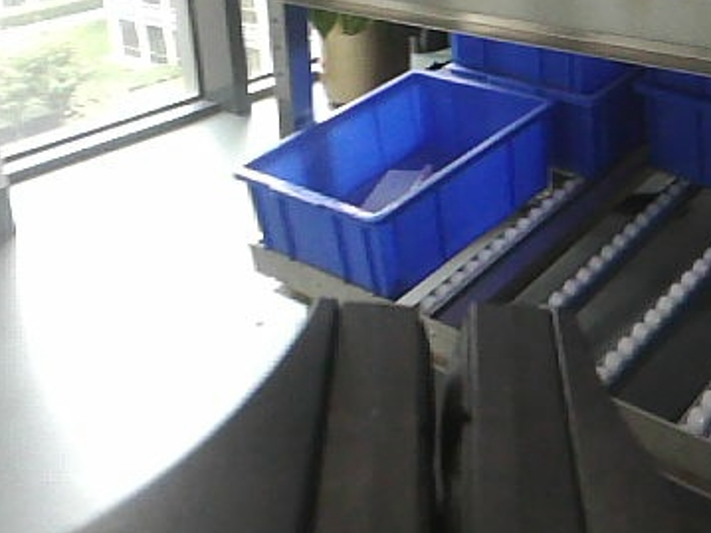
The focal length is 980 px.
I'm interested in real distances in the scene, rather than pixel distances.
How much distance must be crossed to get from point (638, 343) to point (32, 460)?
0.929 metres

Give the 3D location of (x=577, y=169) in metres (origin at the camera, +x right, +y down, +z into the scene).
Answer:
(0.400, -0.174, 1.726)

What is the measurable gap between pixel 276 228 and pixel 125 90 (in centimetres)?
127.9

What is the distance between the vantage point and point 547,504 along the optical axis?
0.081 metres

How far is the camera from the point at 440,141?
189.6cm

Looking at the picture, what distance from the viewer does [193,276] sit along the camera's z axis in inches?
78.89

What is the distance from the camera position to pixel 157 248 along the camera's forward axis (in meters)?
2.120

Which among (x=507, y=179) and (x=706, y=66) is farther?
(x=507, y=179)

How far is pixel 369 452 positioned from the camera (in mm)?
88

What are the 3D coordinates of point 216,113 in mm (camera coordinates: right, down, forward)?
(-403, -444, 2823)

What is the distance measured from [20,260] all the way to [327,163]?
0.749 meters

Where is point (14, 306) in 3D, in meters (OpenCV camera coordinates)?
(-0.654, 0.072, 1.945)

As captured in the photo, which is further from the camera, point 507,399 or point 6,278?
point 6,278

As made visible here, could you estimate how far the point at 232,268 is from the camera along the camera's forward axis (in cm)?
202.3

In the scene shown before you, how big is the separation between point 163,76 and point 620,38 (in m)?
1.926

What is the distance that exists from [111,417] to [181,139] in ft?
3.972

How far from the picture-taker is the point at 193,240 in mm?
2138

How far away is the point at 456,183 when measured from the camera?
5.092 ft

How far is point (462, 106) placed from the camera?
182.1 centimetres

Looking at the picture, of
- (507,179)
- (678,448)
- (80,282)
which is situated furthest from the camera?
(80,282)

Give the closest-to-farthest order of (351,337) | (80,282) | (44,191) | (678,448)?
(351,337), (678,448), (80,282), (44,191)

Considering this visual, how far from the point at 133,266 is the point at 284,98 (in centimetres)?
54.2
